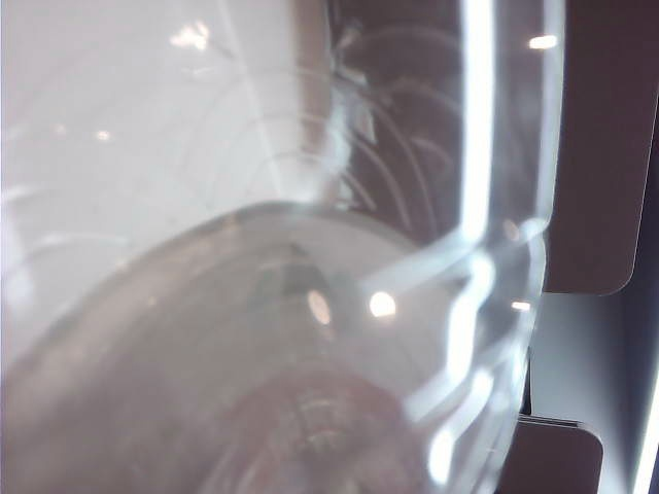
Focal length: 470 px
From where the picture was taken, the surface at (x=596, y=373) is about 1.48 meters away.
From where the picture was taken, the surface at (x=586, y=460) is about 0.62 meters away.
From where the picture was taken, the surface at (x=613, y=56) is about 0.45 meters away.
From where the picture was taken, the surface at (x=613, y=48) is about 0.45 meters away.
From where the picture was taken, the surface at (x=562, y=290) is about 0.55 meters away.
